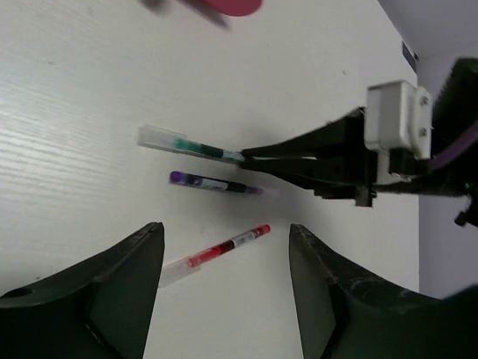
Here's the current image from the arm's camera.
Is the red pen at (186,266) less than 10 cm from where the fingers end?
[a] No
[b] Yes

a

